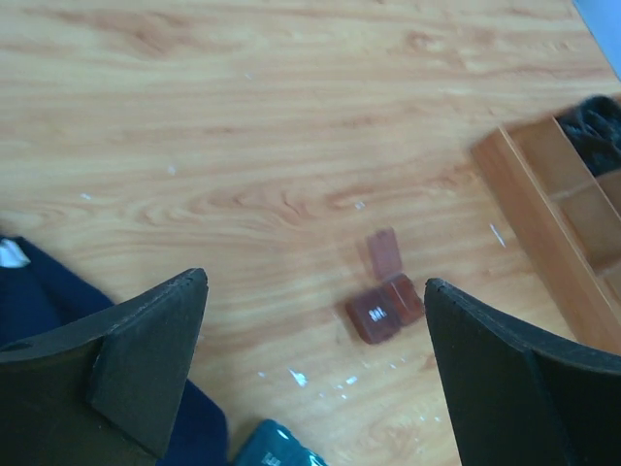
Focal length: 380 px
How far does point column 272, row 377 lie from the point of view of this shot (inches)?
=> Approximately 11 in
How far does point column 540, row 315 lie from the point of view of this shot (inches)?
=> Approximately 15 in
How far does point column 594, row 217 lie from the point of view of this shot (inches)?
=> Approximately 16 in
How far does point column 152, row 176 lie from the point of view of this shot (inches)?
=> Approximately 12 in
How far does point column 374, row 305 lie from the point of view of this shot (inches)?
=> Approximately 12 in
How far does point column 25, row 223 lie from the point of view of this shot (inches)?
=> Approximately 10 in
